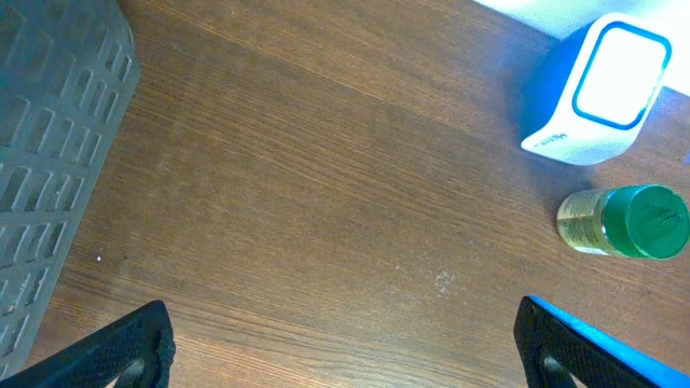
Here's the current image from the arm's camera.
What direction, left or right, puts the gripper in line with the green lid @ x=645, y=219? Right.
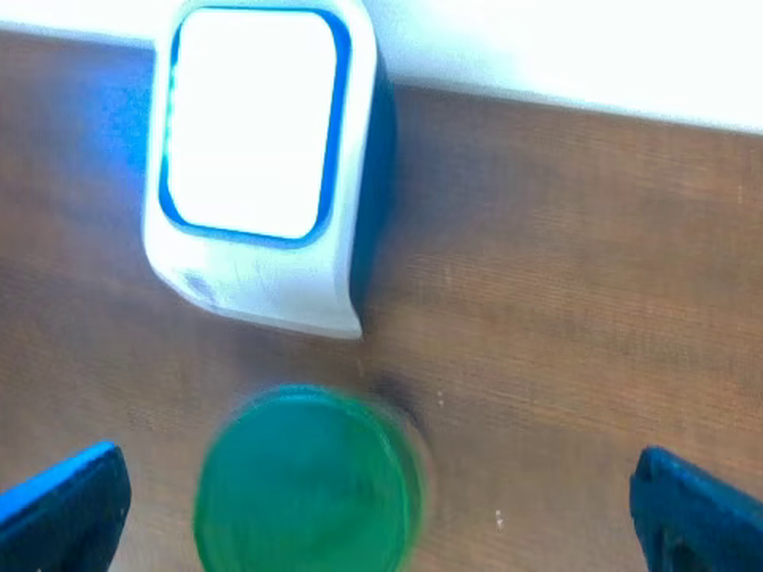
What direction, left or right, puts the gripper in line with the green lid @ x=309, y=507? Left.
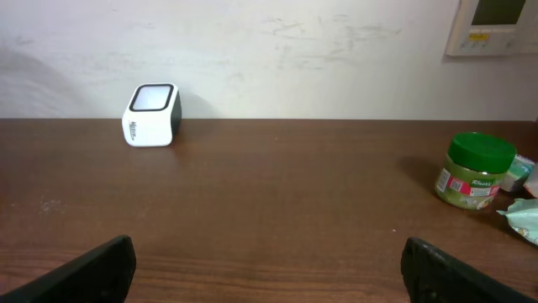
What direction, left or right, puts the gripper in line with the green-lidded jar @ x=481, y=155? Right.
